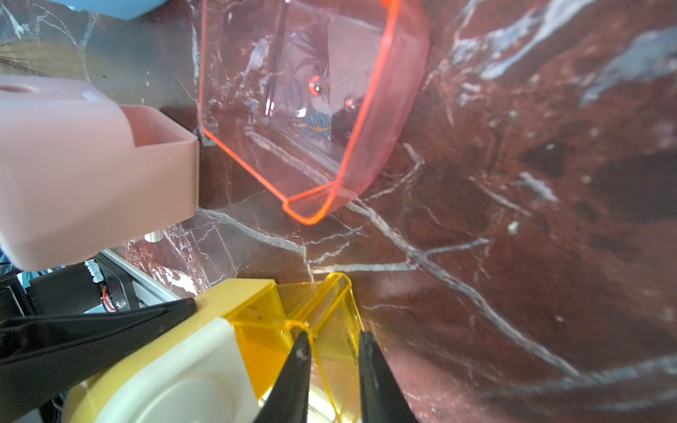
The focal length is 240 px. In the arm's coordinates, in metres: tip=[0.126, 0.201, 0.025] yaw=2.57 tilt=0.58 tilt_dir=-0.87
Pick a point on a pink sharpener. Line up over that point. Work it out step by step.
Pink sharpener: at (73, 165)
Where the gripper would land: (334, 343)
Gap right in the image: about -0.095 m
Gap up in the image: about 0.064 m
Image right, in the arm's axes = (cos(yaw), sin(yaw)) = (cos(2.57), sin(2.57)) = (-0.841, 0.541)
Image up, in the arm's axes = (-sin(yaw), cos(yaw)) = (-0.541, -0.841)
Move = gap right * image right + gap up * image up = -0.095 * (-0.841, 0.541) + 0.064 * (-0.541, -0.841) = (0.045, -0.105) m
New position = tip + move = (0.126, 0.201) + (0.045, -0.105) = (0.171, 0.096) m
Distance to move = sqrt(0.045^2 + (-0.105)^2) = 0.114 m
Lined up already (within 0.02 m)? 0.114 >= 0.02, so no
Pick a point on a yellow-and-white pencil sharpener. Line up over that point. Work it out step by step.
Yellow-and-white pencil sharpener: at (175, 366)
Where the gripper would land: (334, 343)
Gap right in the image: about -0.043 m
Gap up in the image: about 0.000 m
Image right, in the arm's axes = (cos(yaw), sin(yaw)) = (cos(2.57), sin(2.57)) = (-0.841, 0.541)
Image up, in the arm's axes = (-sin(yaw), cos(yaw)) = (-0.541, -0.841)
Move = gap right * image right + gap up * image up = -0.043 * (-0.841, 0.541) + 0.000 * (-0.541, -0.841) = (0.036, -0.023) m
New position = tip + move = (0.126, 0.201) + (0.036, -0.023) = (0.162, 0.178) m
Distance to move = sqrt(0.036^2 + (-0.023)^2) = 0.043 m
Lined up already (within 0.02 m)? 0.043 >= 0.02, so no
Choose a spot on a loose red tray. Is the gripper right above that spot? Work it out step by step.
Loose red tray: at (311, 109)
Where the gripper would land: (334, 343)
Gap right in the image: about -0.020 m
Gap up in the image: about 0.083 m
Image right, in the arm's axes = (cos(yaw), sin(yaw)) = (cos(2.57), sin(2.57)) = (-0.841, 0.541)
Image up, in the arm's axes = (-sin(yaw), cos(yaw)) = (-0.541, -0.841)
Move = gap right * image right + gap up * image up = -0.020 * (-0.841, 0.541) + 0.083 * (-0.541, -0.841) = (-0.028, -0.081) m
New position = tip + move = (0.126, 0.201) + (-0.028, -0.081) = (0.098, 0.120) m
Distance to move = sqrt((-0.028)^2 + (-0.081)^2) = 0.086 m
Lined up (within 0.02 m)? 0.086 >= 0.02, so no
